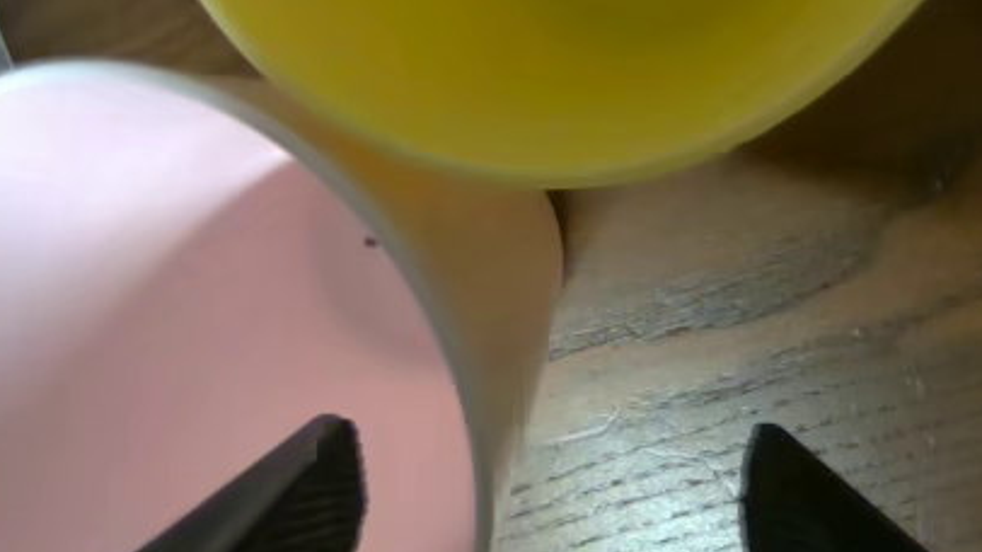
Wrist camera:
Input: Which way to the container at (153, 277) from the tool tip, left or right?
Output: The container at (153, 277) is positioned to the gripper's left.
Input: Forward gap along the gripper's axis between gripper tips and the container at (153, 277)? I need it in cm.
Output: The approach depth from the fingertips to the container at (153, 277) is about 3.6 centimetres.
